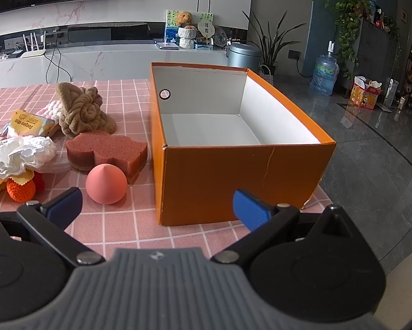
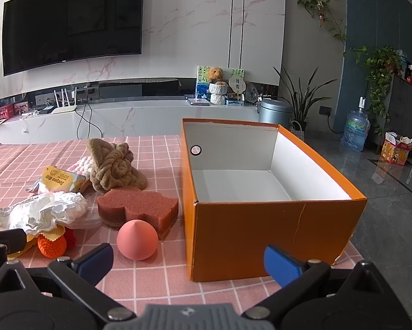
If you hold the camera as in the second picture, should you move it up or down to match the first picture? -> down
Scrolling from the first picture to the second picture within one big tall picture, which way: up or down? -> up
